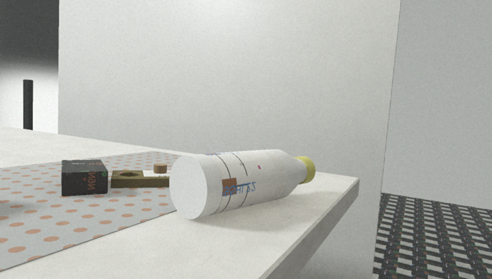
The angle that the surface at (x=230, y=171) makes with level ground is 56°.
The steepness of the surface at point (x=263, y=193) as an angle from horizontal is 68°.
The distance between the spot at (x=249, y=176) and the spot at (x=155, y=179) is 5 in.
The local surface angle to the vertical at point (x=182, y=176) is 0°.
